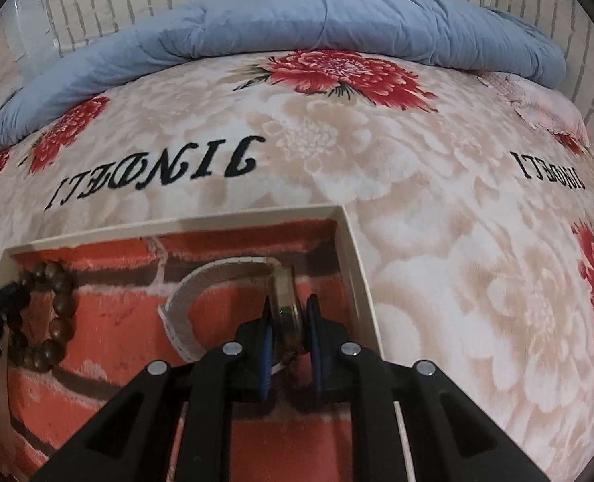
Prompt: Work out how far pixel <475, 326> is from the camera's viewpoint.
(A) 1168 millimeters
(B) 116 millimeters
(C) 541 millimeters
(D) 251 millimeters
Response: (B) 116 millimeters

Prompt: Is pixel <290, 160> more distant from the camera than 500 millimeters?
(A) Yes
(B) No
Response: (B) No

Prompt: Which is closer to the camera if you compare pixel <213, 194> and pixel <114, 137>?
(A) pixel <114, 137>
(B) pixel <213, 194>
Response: (B) pixel <213, 194>

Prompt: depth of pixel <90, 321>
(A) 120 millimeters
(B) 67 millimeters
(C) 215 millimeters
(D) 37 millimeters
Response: (A) 120 millimeters

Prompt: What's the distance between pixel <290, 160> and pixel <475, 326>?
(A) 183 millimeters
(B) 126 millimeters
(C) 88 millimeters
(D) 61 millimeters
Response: (A) 183 millimeters

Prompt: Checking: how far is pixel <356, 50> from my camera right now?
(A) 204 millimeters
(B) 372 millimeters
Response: (B) 372 millimeters

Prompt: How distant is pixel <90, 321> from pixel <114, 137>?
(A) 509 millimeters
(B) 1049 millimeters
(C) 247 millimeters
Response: (C) 247 millimeters

